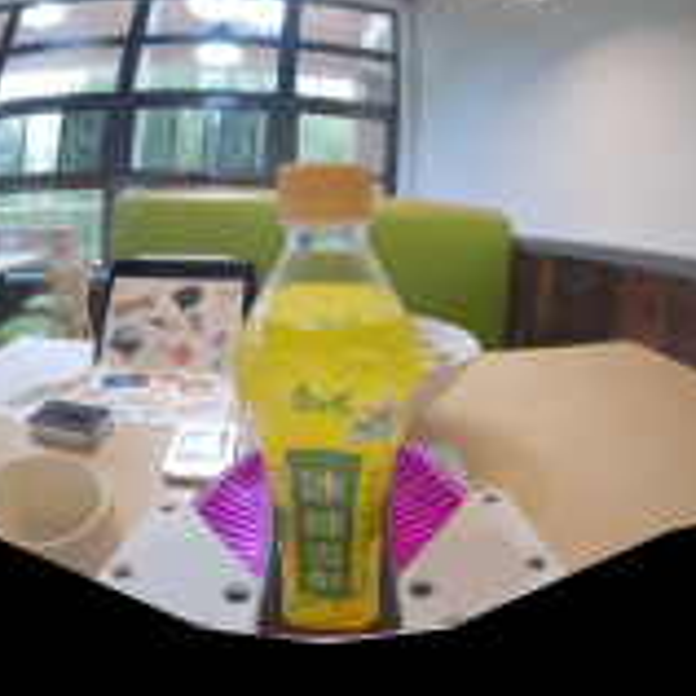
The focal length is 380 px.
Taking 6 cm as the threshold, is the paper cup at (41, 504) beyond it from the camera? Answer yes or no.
yes
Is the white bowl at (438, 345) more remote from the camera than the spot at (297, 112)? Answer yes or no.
no
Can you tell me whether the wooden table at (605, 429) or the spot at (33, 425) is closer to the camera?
the spot at (33, 425)
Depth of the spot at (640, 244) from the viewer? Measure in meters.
~0.960 m
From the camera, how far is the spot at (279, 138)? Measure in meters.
~2.769 m
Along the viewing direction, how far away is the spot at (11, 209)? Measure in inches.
~82.7 in
